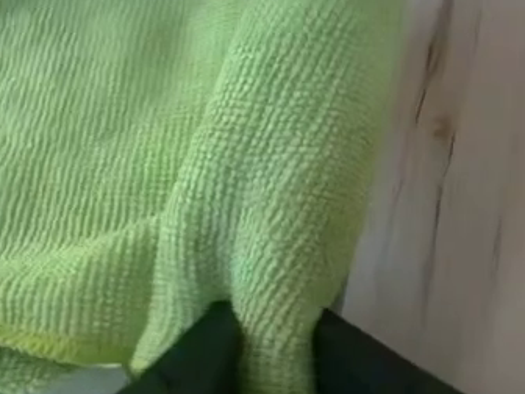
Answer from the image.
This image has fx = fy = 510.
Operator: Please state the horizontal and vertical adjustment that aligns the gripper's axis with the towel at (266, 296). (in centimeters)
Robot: 0.4 centimeters to the left, 1.6 centimeters up
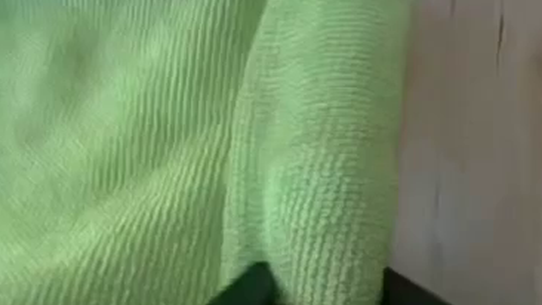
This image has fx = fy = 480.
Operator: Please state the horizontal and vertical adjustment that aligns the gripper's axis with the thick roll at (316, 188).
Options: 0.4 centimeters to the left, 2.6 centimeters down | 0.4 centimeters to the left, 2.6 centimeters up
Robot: 0.4 centimeters to the left, 2.6 centimeters up
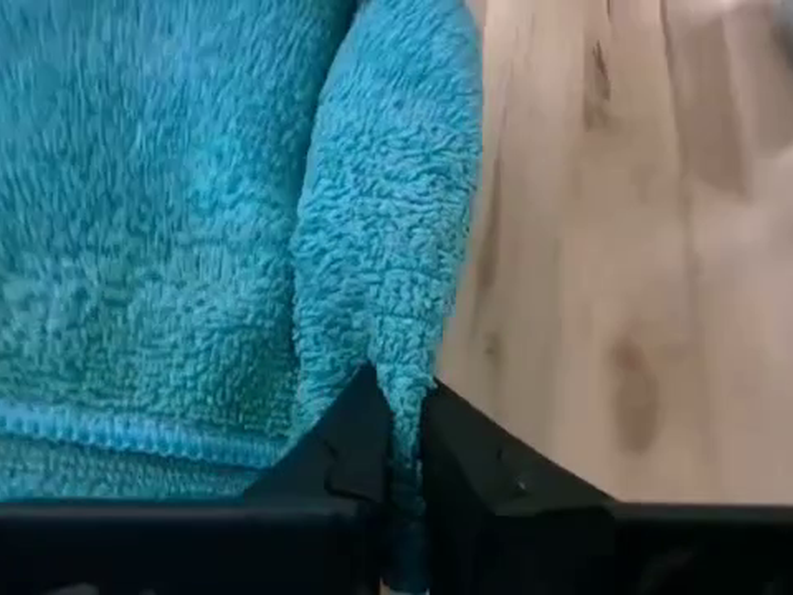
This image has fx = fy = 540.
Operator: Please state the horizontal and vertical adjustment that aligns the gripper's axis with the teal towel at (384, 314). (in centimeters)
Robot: 0.5 centimeters to the left, 1.9 centimeters up
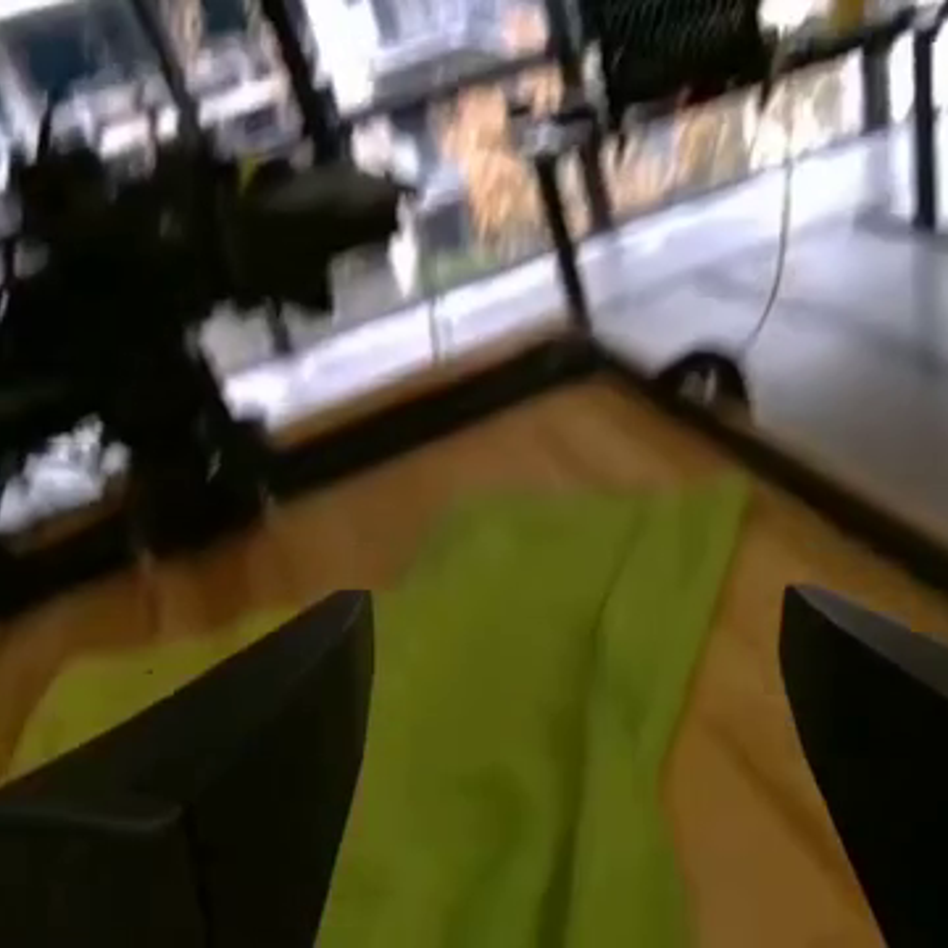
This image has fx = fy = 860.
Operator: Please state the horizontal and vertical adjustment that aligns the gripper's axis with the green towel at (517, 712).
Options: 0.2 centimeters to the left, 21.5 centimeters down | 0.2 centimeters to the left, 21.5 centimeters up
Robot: 0.2 centimeters to the left, 21.5 centimeters down
